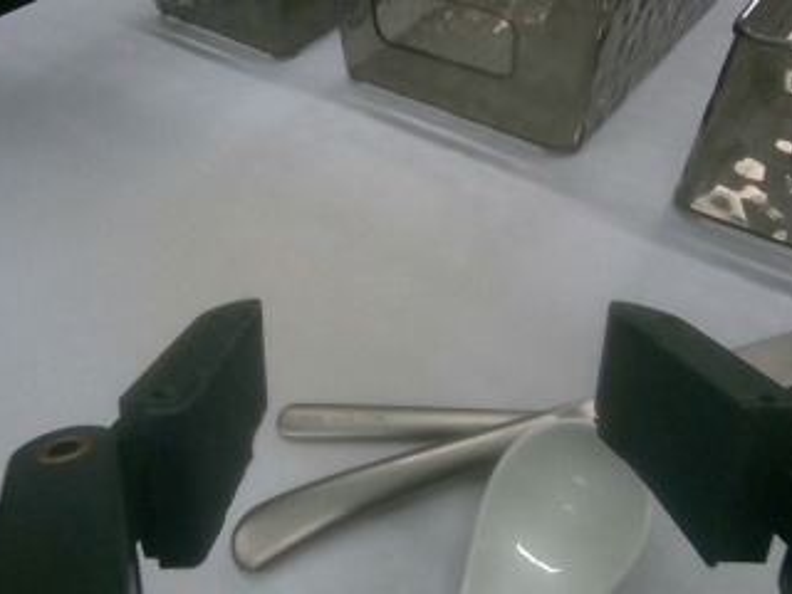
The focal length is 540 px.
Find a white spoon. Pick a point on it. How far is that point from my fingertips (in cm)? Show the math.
Where the fingertips would meet: pixel (425, 328), depth ≈ 11.2 cm
White spoon: pixel (563, 513), depth ≈ 16.1 cm
Ahead = object depth - fingertip depth = 16.1 - 11.2 = 4.9 cm
Right of the fingertips ≈ 4.5 cm
Down from the fingertips ≈ 5.9 cm
Straight-line distance = sqrt(ahead^2 + right^2 + down^2) = sqrt(4.9^2 + 4.5^2 + 5.9^2) = 8.9 cm
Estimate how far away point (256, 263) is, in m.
0.241
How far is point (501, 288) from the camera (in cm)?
21.8
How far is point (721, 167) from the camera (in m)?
0.207
